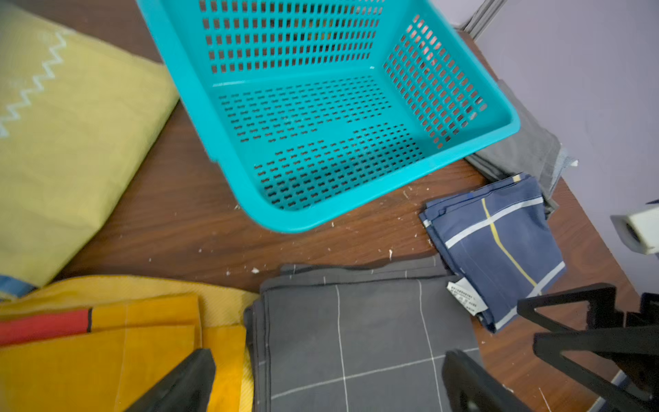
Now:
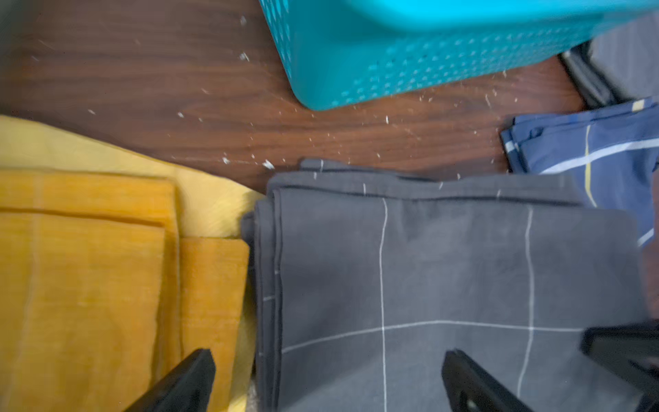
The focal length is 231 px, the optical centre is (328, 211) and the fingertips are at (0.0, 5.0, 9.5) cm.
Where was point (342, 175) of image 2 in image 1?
[309, 273]
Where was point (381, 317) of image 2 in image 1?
[342, 370]
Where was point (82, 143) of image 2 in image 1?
[147, 281]
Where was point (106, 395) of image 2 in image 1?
out of view
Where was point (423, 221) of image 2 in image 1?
[364, 297]
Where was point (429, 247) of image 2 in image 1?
[369, 314]
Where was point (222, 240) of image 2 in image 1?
[229, 326]
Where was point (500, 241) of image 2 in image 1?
[409, 304]
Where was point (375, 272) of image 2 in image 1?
[334, 337]
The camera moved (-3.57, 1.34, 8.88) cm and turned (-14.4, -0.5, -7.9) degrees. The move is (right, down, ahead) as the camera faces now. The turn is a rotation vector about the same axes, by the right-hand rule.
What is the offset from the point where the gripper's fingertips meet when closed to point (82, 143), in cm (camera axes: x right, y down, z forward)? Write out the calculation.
In image 1: (147, 281)
Lens distortion: small
Without the rotation = (147, 281) rotated by (14.4, 0.5, 7.9) degrees = (152, 197)
Parallax in x = 152 - 82 = 70 px
Pixels from centre = 152 - 328 = -176 px
Depth = (focal length * move right - pixels from centre * move ahead) / parallax = (231 * (-3.57) - (-176) * 8.88) / 70 = (-824.67 - (-1562.88)) / 70 = 738.21 / 70 = 10.5 cm
Right of the camera = (x - centre x) * depth / focal length = (82 - 328) * 10.5 / 231 = -11.2 cm
Down from the camera = (y - centre y) * depth / focal length = (143 - 211) * 10.5 / 231 = -3.1 cm
Offset = (right, down, depth) - fingertips = (-11.2, -3.1, 10.5) - (0.0, 5.0, 9.5) = (-11.2, -8.1, 1.0) cm
If I closed now, would that point be between the fingertips? no
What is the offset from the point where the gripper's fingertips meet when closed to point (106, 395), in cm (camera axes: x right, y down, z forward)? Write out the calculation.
In image 1: out of view, so can't triangulate
Depth by eye ~ 9.3 cm
Right of the camera ~ -9.0 cm
Down from the camera ~ 6.9 cm
Offset = (right, down, depth) - fingertips = (-9.0, 6.9, 9.3) - (0.0, 5.0, 9.5) = (-9.0, 1.9, -0.2) cm
If I closed now, would that point be between the fingertips? no
